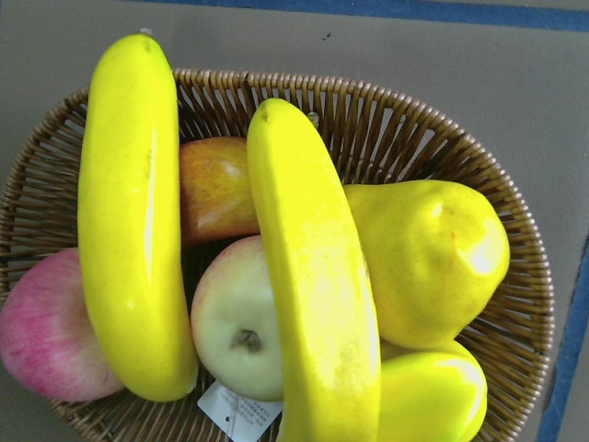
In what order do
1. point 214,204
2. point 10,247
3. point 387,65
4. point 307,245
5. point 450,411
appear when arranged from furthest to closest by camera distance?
point 10,247 → point 387,65 → point 214,204 → point 450,411 → point 307,245

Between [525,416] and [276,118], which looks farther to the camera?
[525,416]

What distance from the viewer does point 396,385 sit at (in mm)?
183

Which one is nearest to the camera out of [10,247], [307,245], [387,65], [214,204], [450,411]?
[307,245]

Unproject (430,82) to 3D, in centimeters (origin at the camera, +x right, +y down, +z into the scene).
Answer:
(7.3, -7.5, 23.2)

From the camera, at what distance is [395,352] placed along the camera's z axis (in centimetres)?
19.1

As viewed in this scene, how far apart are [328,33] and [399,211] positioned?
126 mm

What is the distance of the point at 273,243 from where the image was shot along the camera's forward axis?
0.162m

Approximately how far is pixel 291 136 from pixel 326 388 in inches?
3.75

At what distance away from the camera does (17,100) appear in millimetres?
300

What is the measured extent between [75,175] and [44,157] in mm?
20

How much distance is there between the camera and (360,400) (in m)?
0.155

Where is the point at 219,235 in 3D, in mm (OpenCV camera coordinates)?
(-39, 8, 217)

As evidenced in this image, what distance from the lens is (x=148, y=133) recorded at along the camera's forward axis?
178 millimetres

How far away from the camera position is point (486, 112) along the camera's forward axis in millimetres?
226

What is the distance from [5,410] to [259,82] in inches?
12.89

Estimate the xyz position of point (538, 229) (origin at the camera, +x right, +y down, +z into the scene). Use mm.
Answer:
(129, 5, 226)

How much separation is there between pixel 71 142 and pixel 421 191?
20.5 centimetres

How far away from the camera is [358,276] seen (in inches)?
6.28

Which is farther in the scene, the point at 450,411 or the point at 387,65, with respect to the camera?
the point at 387,65

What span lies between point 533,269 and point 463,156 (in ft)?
0.195

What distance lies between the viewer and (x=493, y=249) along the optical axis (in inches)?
6.56
